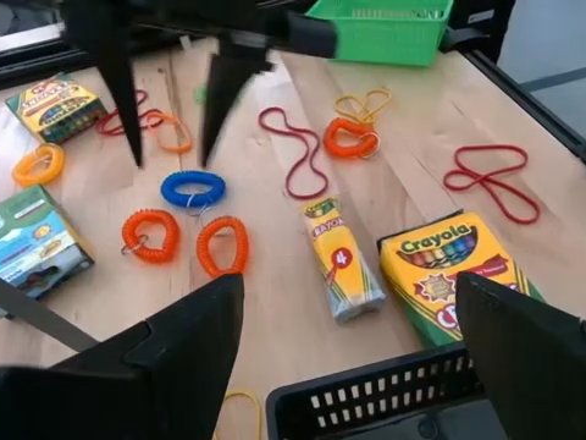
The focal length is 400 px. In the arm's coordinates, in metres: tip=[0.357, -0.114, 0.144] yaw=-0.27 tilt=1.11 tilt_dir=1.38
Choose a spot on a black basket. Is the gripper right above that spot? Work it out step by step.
Black basket: pixel (329, 405)
Where the gripper would land: below the picture
Offset right in the picture ≈ -0.023 m
Offset up in the picture ≈ 0.010 m
Picture right, in the arm's axes = (cos(yaw), sin(yaw)) = (cos(-0.27), sin(-0.27)) = (0.964, -0.267)
Picture up, in the arm's axes = (-sin(yaw), cos(yaw)) = (0.267, 0.964)
Move = offset right · picture right + offset up · picture up = -0.023 · (0.964, -0.267) + 0.010 · (0.267, 0.964) = (-0.020, 0.016) m
Target = tip + move = (0.357, -0.114) + (-0.020, 0.016) = (0.337, -0.098) m
Length of the move = √((-0.020)² + 0.016²) = 0.026 m
Lined up (within 0.02 m)? 0.026 ≥ 0.02, so no
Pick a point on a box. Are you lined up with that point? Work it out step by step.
Box: pixel (18, 238)
Where the gripper would land: below the picture
Offset right in the picture ≈ -0.267 m
Offset up in the picture ≈ 0.144 m
Picture right, in the arm's axes = (cos(yaw), sin(yaw)) = (cos(-0.27), sin(-0.27)) = (0.964, -0.267)
Picture up, in the arm's axes = (-sin(yaw), cos(yaw)) = (0.267, 0.964)
Move = offset right · picture right + offset up · picture up = -0.267 · (0.964, -0.267) + 0.144 · (0.267, 0.964) = (-0.219, 0.210) m
Target = tip + move = (0.357, -0.114) + (-0.219, 0.210) = (0.138, 0.096) m
Length of the move = √((-0.219)² + 0.210²) = 0.303 m
Lined up (within 0.02 m)? 0.303 ≥ 0.02, so no
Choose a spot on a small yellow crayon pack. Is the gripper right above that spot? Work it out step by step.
Small yellow crayon pack: pixel (355, 295)
Where the gripper would land: below the picture
Offset right in the picture ≈ -0.005 m
Offset up in the picture ≈ 0.081 m
Picture right, in the arm's axes = (cos(yaw), sin(yaw)) = (cos(-0.27), sin(-0.27)) = (0.964, -0.267)
Picture up, in the arm's axes = (-sin(yaw), cos(yaw)) = (0.267, 0.964)
Move = offset right · picture right + offset up · picture up = -0.005 · (0.964, -0.267) + 0.081 · (0.267, 0.964) = (0.017, 0.079) m
Target = tip + move = (0.357, -0.114) + (0.017, 0.079) = (0.374, -0.035) m
Length of the move = √(0.017² + 0.079²) = 0.081 m
Lined up (within 0.02 m)? 0.081 ≥ 0.02, so no
